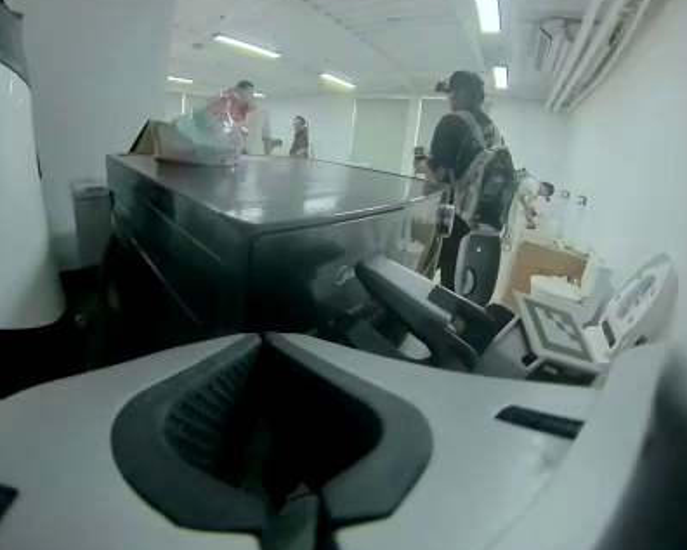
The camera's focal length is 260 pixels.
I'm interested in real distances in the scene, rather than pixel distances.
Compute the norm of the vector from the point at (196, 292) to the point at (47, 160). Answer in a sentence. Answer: The point at (196, 292) and the point at (47, 160) sit about 1575 mm from each other.
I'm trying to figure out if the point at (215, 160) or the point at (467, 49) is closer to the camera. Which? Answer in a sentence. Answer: Measured from the camera, the closer of the point at (215, 160) and the point at (467, 49) is the point at (215, 160).
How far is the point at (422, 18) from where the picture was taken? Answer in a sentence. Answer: The estimated depth of the point at (422, 18) from the camera is 2237 mm.
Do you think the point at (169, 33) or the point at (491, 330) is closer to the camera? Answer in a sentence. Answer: Depth-wise, of the point at (169, 33) and the point at (491, 330), the nearer is the point at (491, 330).
